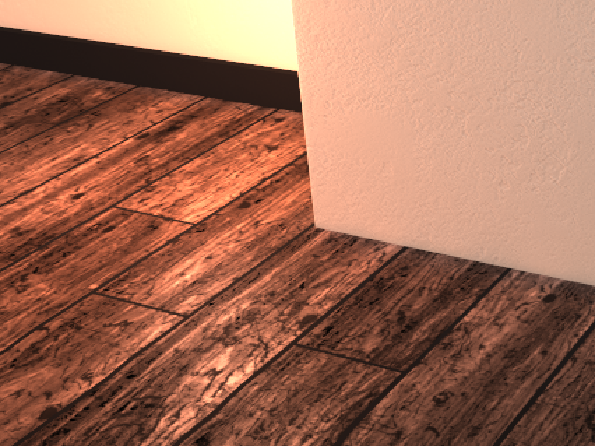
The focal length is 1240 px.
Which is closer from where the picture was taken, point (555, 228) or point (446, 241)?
point (555, 228)

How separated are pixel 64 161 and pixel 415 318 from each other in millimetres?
1066

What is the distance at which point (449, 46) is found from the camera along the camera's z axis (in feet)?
6.74

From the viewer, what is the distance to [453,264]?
7.33 ft

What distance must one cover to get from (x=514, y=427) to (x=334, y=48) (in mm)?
771

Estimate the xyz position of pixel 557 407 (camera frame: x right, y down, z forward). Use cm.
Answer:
(39, 27, 181)

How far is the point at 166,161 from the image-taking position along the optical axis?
2.78 meters

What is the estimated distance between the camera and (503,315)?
2059 mm

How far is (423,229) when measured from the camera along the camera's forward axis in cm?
227

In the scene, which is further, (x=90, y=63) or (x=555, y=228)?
(x=90, y=63)

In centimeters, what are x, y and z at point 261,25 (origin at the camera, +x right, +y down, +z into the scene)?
(-8, -46, 296)

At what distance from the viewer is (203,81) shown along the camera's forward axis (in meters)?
3.12

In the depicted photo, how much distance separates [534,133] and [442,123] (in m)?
0.17

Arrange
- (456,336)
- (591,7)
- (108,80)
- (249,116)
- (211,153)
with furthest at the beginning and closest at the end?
(108,80), (249,116), (211,153), (456,336), (591,7)

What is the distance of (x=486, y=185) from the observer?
214 centimetres

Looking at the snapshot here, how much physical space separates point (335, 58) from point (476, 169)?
12.4 inches

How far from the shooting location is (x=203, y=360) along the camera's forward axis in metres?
2.02

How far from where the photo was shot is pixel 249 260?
2317 millimetres

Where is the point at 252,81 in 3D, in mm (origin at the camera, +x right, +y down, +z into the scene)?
(-105, -337, 3027)

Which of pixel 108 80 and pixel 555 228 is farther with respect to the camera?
pixel 108 80

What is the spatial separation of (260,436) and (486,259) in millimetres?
618

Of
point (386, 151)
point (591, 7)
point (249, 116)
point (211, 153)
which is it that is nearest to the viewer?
point (591, 7)

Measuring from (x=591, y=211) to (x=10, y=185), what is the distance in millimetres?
1288
